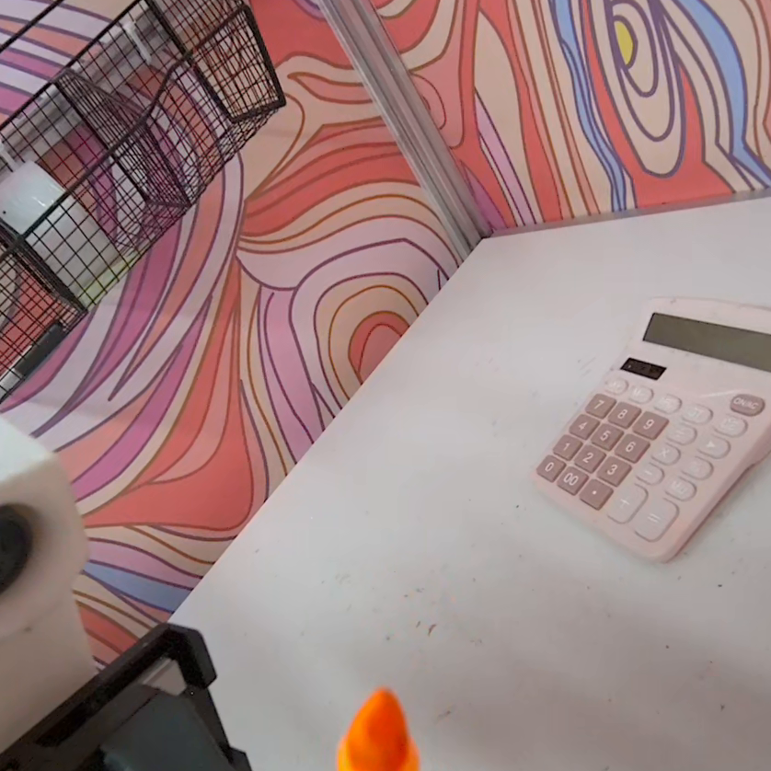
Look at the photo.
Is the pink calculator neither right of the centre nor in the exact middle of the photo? No.
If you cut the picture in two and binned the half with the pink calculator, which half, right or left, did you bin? Right.
